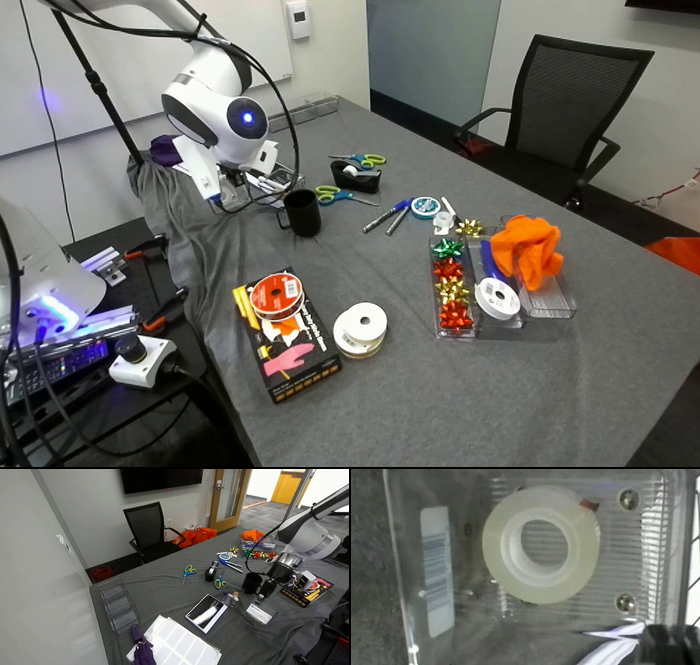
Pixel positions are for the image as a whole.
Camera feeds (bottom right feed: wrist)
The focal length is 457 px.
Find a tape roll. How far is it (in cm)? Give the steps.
Position in the image: (582, 562)
Opposite edges: (535, 603), (546, 486)
Apparent size = √((546 - 535)² + (603 - 486)²) = 118 px
True size ≈ 6.2 cm
Distance from the camera = focal length × true size / apparent size = 457 × 6.2 / 118 = 24.0 cm
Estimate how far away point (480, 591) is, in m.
0.257
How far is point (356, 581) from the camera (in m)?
0.231
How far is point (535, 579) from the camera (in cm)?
24.4
